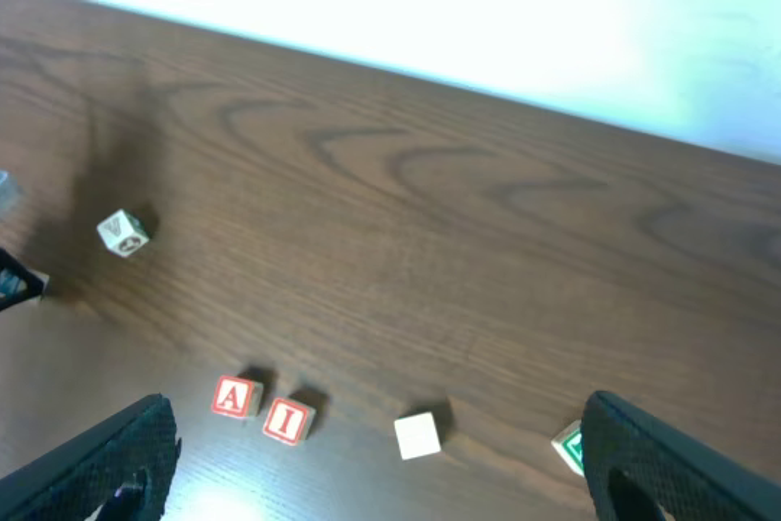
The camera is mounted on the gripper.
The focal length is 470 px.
Does nudging the cube @ (291, 414) on its right side, as the camera sees it, move it closer or farther, relative to the block @ (415, 429)?
Farther
Looking from the camera, on which side of the cube @ (291, 414) would you fail to find the block @ (415, 429), right or left?
Left
